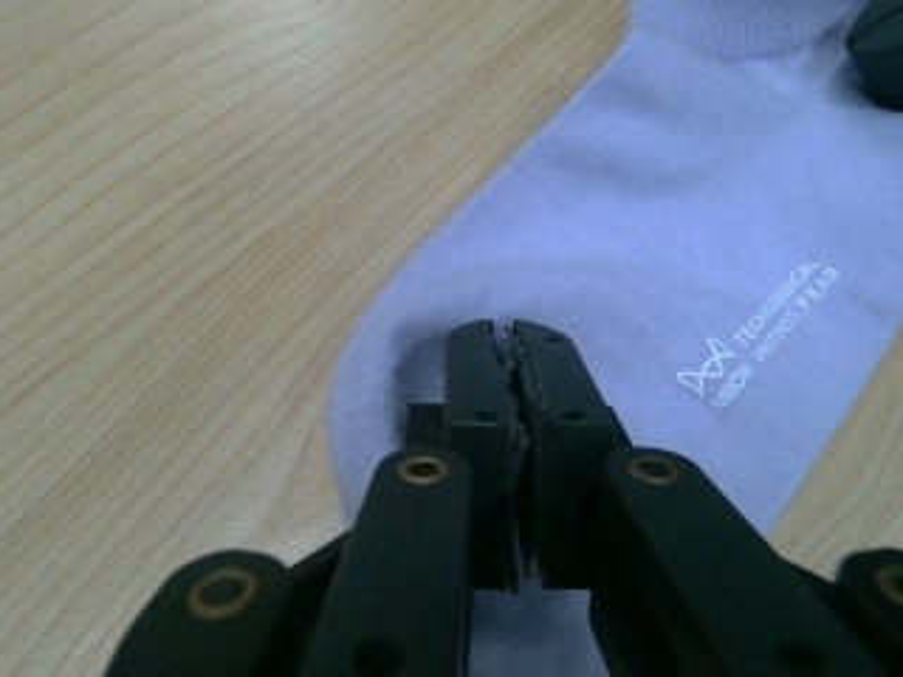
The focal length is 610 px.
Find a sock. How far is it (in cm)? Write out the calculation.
Position in the image: (723, 221)
Endpoints: (515, 158), (842, 414)
Apparent size = sqrt((842 - 515)^2 + (414 - 158)^2) = 415 px
Physical size: about 7.9 cm
Distance = focal length * physical size / apparent size = 610 * 7.9 / 415 = 11.6 cm
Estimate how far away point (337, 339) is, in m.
0.126
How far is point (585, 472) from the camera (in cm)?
7.4
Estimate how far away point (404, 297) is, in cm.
10.9
